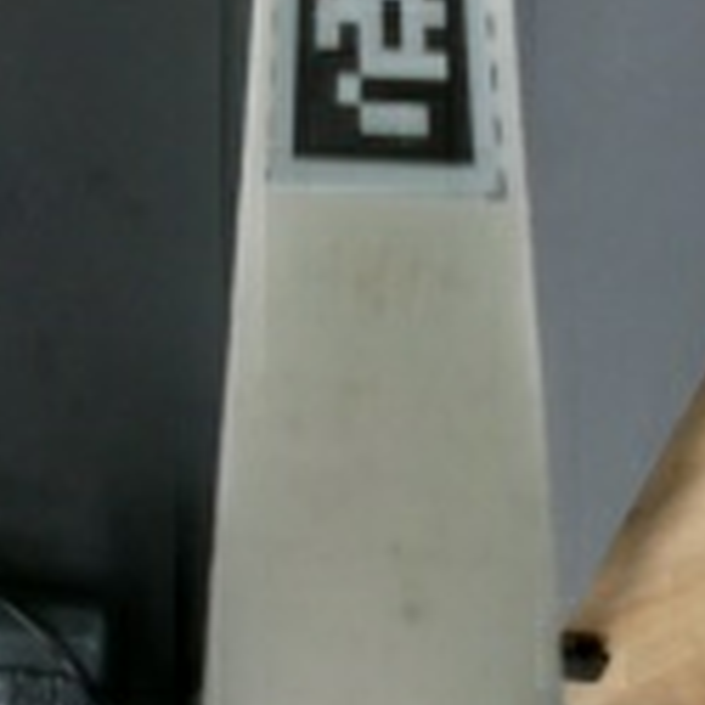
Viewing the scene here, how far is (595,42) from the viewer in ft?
1.03

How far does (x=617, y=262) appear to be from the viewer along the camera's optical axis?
14.58 inches

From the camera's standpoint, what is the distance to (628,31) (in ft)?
1.02

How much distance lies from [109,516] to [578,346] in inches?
9.04

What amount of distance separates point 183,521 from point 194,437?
0.146ft

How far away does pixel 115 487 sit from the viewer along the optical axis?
0.43 m

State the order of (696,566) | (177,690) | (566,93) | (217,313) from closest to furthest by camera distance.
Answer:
(566,93) < (217,313) < (177,690) < (696,566)

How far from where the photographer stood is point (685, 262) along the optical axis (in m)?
0.37

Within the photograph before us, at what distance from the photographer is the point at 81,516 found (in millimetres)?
440

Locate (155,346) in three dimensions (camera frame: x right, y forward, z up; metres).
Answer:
(-0.085, 0.380, 0.001)

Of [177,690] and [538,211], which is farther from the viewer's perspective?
[177,690]

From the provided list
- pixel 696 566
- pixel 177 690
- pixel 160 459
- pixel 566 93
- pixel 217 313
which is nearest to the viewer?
pixel 566 93

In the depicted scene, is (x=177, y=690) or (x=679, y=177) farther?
(x=177, y=690)

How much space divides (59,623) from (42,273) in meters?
0.15

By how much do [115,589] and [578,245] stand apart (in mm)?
263

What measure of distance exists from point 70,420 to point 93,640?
0.314 ft

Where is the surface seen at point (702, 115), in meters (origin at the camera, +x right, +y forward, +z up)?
(0.129, 0.333, 0.049)

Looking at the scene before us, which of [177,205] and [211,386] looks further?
[211,386]

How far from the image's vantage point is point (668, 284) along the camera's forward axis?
38.0 cm

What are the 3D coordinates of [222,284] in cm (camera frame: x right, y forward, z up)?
(-5.3, 36.2, 1.6)

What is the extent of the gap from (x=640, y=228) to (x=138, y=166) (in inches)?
7.80

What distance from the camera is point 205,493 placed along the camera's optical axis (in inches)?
17.15

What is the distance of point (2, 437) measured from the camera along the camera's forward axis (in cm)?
40.4
